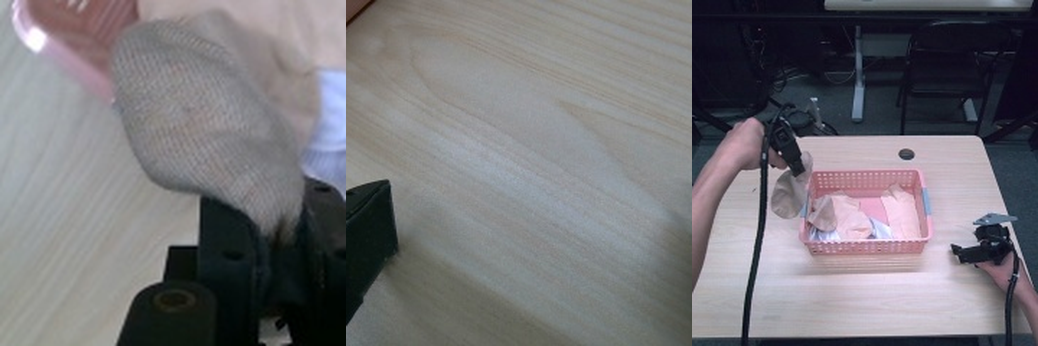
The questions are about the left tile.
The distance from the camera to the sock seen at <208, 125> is 108 millimeters.
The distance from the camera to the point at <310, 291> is 85 millimeters.
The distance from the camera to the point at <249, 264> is 79 millimeters.
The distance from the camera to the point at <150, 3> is 316 millimeters.
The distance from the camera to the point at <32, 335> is 369 millimeters.
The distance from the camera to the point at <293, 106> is 285 millimeters.
